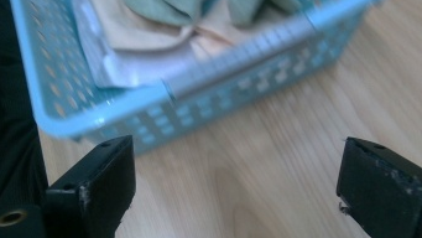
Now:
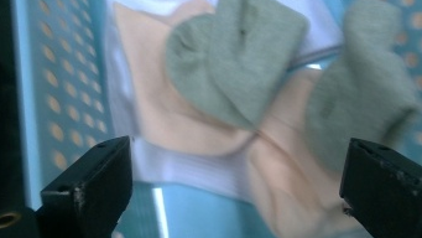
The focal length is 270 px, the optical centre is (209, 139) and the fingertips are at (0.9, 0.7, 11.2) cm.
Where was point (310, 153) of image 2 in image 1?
[234, 26]
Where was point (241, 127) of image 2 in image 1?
[184, 23]
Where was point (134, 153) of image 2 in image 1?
[105, 66]
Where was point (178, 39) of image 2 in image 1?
out of view
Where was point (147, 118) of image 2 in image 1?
[111, 29]
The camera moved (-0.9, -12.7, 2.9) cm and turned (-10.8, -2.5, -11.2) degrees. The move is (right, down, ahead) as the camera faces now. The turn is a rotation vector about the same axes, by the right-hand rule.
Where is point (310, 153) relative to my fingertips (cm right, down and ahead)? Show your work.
Same point in image 1: (234, 26)
Lens distortion: small
Corrected for the turn = (234, 26) rotated by (10.8, 2.5, 11.2) degrees = (278, -31)
Parallax in y = -31 - 153 = -184 px
Pixels from centre = -31 - 139 = -170 px
Depth = (focal length * move down - pixels from centre * move ahead) / parallax = (270 * (-12.7) - (-170) * 2.9) / (-184) = (-3429 - (-493)) / (-184) = -2936 / (-184) = 16.0 cm
Right of the camera = (x - centre x) * depth / focal length = (310 - 209) * 16.0 / 270 = 6.0 cm
Down from the camera = (y - centre y) * depth / focal length = (153 - 139) * 16.0 / 270 = 0.8 cm
From the fingertips = (right, down, depth) - fingertips = (6.0, 0.8, 16.0) - (0.9, 0.7, 11.2) = (5.1, 0.1, 4.8) cm
Between the fingers? no
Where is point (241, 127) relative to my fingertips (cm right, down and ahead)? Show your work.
Same point in image 1: (184, 23)
Lens distortion: small
Corrected for the turn = (184, 23) rotated by (10.8, 2.5, 11.2) degrees = (225, -45)
Parallax in y = -45 - 127 = -172 px
Pixels from centre = -45 - 139 = -184 px
Depth = (focal length * move down - pixels from centre * move ahead) / parallax = (270 * (-12.7) - (-184) * 2.9) / (-172) = (-3429 - (-533.6)) / (-172) = -2895.4 / (-172) = 16.8 cm
Right of the camera = (x - centre x) * depth / focal length = (241 - 209) * 16.8 / 270 = 2.0 cm
Down from the camera = (y - centre y) * depth / focal length = (127 - 139) * 16.8 / 270 = -0.7 cm
From the fingertips = (right, down, depth) - fingertips = (2.0, -0.7, 16.8) - (0.9, 0.7, 11.2) = (1.1, -1.4, 5.6) cm
Between the fingers? no
